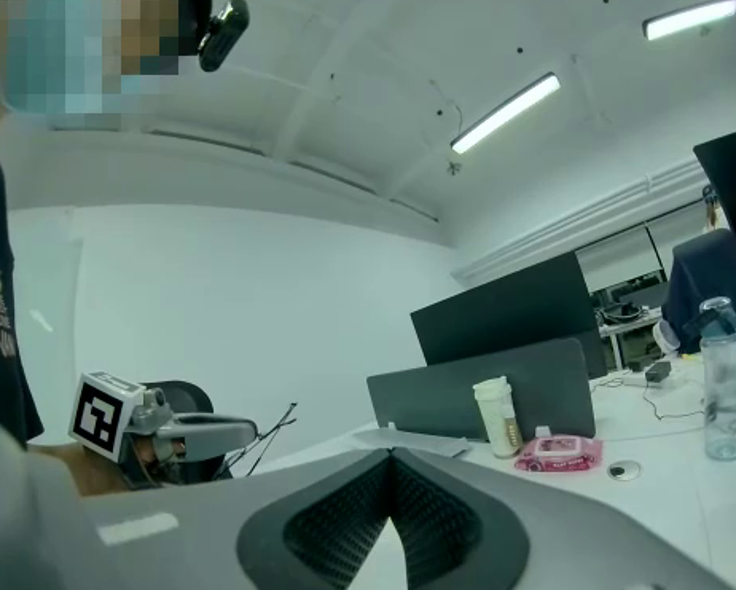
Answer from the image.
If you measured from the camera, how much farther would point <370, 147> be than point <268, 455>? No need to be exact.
5ft
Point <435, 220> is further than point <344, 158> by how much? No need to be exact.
3ft
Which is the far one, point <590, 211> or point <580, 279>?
point <590, 211>
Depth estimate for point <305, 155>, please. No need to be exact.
9ft
